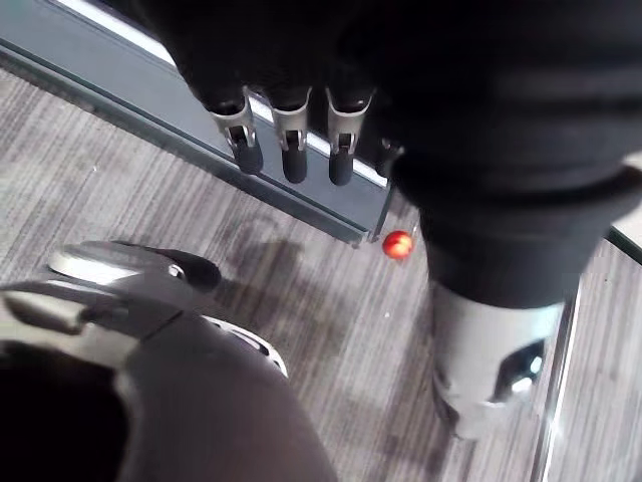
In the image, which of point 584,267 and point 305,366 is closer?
point 584,267

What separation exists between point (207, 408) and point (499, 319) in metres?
0.12

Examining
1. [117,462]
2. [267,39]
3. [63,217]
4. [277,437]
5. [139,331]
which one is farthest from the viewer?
[63,217]

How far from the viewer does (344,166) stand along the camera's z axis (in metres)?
0.17

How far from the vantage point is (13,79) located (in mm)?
477

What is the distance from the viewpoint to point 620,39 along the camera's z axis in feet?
0.15

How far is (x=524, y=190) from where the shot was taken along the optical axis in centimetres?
6.3

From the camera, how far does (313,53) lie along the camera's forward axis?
0.07m

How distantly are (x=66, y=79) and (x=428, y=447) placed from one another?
0.87m

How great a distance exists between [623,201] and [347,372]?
59.9 centimetres

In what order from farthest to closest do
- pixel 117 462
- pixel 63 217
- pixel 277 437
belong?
pixel 63 217 > pixel 277 437 > pixel 117 462

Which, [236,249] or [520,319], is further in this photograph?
[236,249]

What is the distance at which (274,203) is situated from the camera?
0.56m

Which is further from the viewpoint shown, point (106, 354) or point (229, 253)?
point (229, 253)

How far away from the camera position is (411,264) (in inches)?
26.36

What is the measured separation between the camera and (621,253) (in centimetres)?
94.3

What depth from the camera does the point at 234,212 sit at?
1.853 ft

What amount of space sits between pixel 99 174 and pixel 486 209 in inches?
24.18

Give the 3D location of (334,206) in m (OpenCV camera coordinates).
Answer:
(0.006, -0.067, 0.463)

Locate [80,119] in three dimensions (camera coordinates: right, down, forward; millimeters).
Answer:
(-413, -215, 502)

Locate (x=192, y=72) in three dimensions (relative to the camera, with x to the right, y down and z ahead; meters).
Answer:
(-0.039, -0.050, 0.085)

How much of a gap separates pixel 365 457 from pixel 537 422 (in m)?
0.46

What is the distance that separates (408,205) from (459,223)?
0.61 metres
